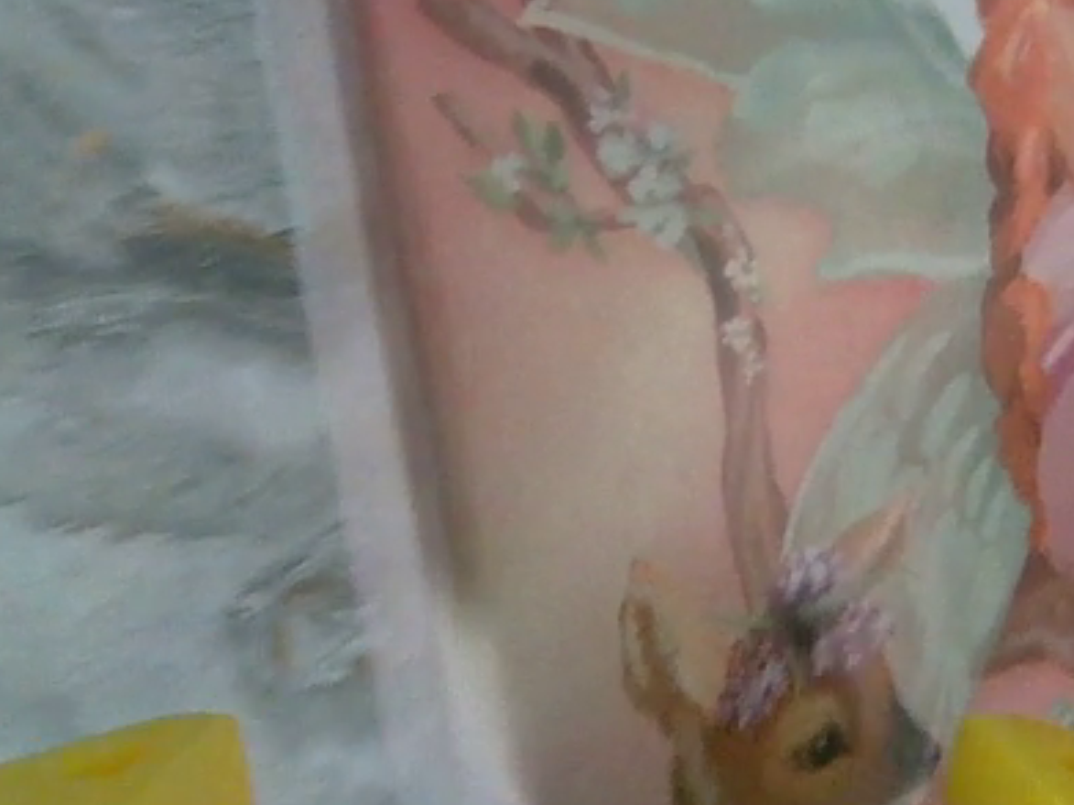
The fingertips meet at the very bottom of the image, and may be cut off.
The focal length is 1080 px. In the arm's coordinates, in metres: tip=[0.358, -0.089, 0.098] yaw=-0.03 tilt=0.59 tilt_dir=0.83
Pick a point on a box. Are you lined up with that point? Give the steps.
Box: pixel (929, 259)
Spot straight below the gripper: (584, 767)
Offset right in the image ~ 0.032 m
Offset up in the image ~ 0.044 m
Image right, in the arm's axes = (cos(yaw), sin(yaw)) = (cos(-0.03), sin(-0.03)) = (1.000, -0.030)
Image up, in the arm's axes = (-sin(yaw), cos(yaw)) = (0.030, 1.000)
Move = offset right * image right + offset up * image up = 0.032 * (1.000, -0.030) + 0.044 * (0.030, 1.000) = (0.033, 0.043) m
New position = tip + move = (0.358, -0.089) + (0.033, 0.043) = (0.391, -0.046) m
Length of the move = sqrt(0.033**2 + 0.043**2) = 0.054 m
Lined up (within 0.02 m)? 0.054 >= 0.02, so no
